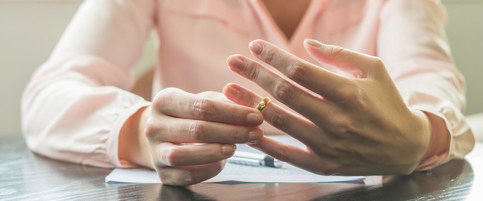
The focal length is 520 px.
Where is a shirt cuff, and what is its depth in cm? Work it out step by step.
Position in the image: (116, 134)
Edge pixels: (112, 164), (134, 103)
Size in pixels = √((134 - 112)² + (164 - 103)²) = 65 px
Real size ≈ 6.6 cm
Distance = focal length × real size / size in pixels = 520 × 6.6 / 65 = 52.8 cm
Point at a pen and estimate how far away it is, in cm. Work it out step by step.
Position in the image: (254, 159)
Edge pixels: (228, 158), (283, 163)
Size in pixels = √((283 - 228)² + (163 - 158)²) = 55 px
Real size ≈ 5.6 cm
Distance = focal length × real size / size in pixels = 520 × 5.6 / 55 = 52.9 cm
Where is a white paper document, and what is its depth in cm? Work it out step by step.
Position in the image: (237, 172)
Edge pixels: (106, 176), (362, 176)
Size in pixels = 362 - 106 = 256 px
Real size ≈ 23.6 cm
Distance = focal length × real size / size in pixels = 520 × 23.6 / 256 = 47.9 cm
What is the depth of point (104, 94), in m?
0.582
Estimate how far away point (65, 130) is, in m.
0.588
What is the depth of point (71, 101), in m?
0.599
